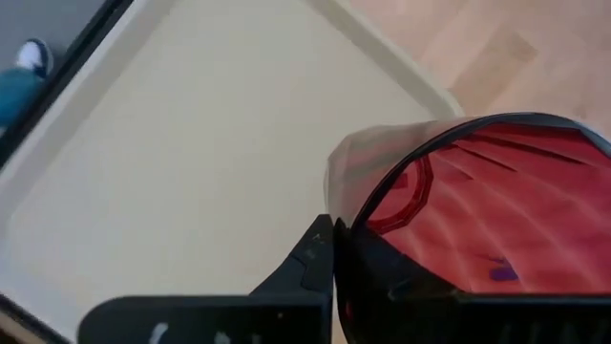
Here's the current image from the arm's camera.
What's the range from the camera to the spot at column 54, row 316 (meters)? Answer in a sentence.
The spot at column 54, row 316 is at a depth of 0.325 m.

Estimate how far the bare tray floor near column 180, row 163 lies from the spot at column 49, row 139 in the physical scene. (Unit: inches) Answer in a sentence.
The Euclidean distance from the spot at column 49, row 139 to the bare tray floor near column 180, row 163 measures 5.1 in.

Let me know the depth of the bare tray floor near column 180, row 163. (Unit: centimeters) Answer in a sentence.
The bare tray floor near column 180, row 163 lies at roughly 33.2 cm from the camera.

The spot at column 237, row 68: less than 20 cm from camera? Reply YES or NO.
NO

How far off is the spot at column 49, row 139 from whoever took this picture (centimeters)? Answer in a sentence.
Along the camera's viewing axis, the spot at column 49, row 139 is 31.1 cm out.

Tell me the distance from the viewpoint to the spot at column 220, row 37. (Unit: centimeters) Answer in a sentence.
Measured from the camera, the spot at column 220, row 37 is 32.3 cm away.

